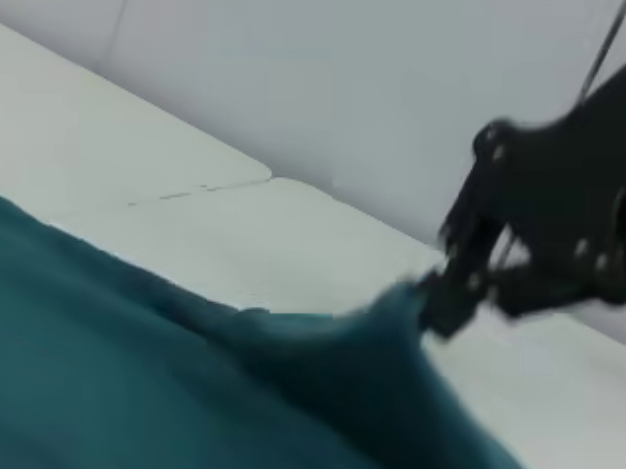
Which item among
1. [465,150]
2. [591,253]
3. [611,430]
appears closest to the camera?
[591,253]

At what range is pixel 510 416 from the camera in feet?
2.133

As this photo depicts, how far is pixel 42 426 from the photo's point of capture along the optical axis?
454 mm

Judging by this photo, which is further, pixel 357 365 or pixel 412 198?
pixel 412 198

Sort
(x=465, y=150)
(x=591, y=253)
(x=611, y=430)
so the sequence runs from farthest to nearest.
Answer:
(x=465, y=150) → (x=611, y=430) → (x=591, y=253)

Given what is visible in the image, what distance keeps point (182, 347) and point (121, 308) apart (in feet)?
0.127

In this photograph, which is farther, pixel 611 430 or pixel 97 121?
pixel 97 121

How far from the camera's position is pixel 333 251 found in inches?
31.40

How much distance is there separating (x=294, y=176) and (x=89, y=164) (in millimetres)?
209

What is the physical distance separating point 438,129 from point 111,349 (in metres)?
0.408

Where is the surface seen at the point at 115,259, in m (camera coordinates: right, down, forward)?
(-0.101, 0.012, 0.607)

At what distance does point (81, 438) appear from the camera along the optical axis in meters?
0.458

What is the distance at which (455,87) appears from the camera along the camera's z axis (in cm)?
86.7

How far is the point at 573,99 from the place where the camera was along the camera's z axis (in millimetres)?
832

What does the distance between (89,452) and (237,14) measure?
1.801 feet

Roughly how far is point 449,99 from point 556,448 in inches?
12.45

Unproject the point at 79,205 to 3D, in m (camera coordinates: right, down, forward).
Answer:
(-0.137, -0.017, 0.697)

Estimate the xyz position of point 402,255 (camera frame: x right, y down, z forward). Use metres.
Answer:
(0.062, 0.015, 0.847)

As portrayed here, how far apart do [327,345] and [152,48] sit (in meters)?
0.519

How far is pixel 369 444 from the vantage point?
52.6 cm

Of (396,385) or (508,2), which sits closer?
(396,385)

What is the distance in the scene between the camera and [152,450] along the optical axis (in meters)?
0.470

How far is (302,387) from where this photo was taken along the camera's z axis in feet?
1.767
